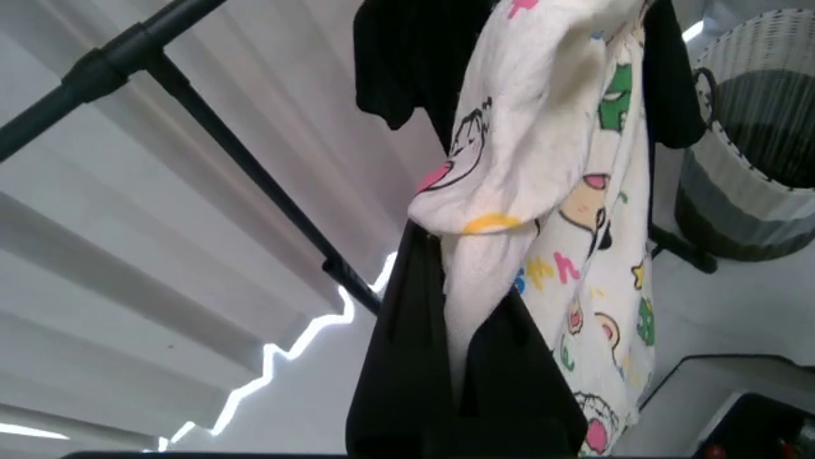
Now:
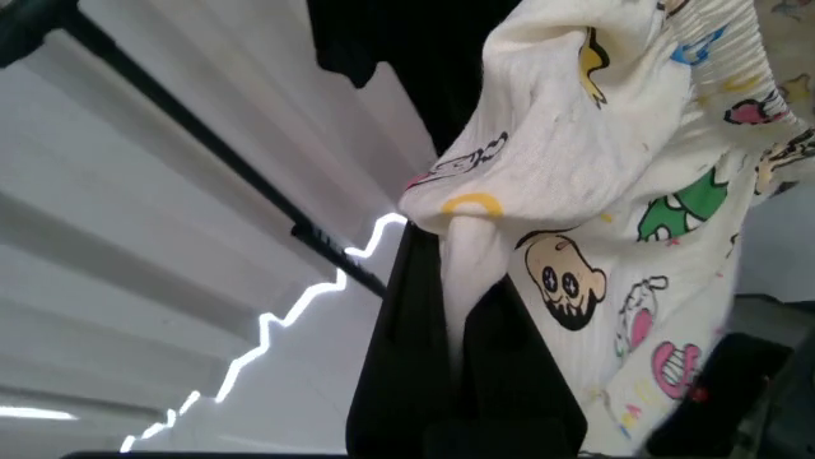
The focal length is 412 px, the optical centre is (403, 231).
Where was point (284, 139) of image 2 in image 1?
[308, 172]
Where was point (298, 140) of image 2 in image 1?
[322, 174]
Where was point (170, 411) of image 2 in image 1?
[161, 439]
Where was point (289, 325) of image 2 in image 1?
[294, 358]
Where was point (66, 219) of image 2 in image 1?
[89, 238]
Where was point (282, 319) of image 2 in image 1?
[286, 351]
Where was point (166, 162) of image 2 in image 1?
[193, 188]
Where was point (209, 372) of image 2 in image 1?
[207, 403]
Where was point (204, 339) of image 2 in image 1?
[206, 366]
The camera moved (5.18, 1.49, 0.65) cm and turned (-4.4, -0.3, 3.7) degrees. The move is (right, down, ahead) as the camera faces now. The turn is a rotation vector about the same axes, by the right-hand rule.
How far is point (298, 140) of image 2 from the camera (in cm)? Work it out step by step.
Same point in image 1: (322, 174)
Lens distortion: small
With the camera's turn undone = (322, 174) rotated by (4.4, 0.3, -3.7) degrees = (319, 147)
Parallax in x = 319 − 298 = 21 px
Pixels from centre = 319 − 403 = -84 px
Depth = (focal length × move right − pixels from centre × move ahead) / parallax = (412 × 5.18 − (-84) × 0.65) / 21 = (2134.16 − (-54.6)) / 21 = 2188.76 / 21 = 104.2 cm
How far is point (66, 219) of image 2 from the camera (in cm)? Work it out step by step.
Same point in image 1: (89, 238)
Lens distortion: small
With the camera's turn undone = (89, 238) rotated by (4.4, 0.3, -3.7) degrees = (93, 227)
Parallax in x = 93 − 66 = 27 px
Pixels from centre = 93 − 403 = -310 px
Depth = (focal length × move right − pixels from centre × move ahead) / parallax = (412 × 5.18 − (-310) × 0.65) / 27 = (2134.16 − (-201.5)) / 27 = 2335.66 / 27 = 86.5 cm
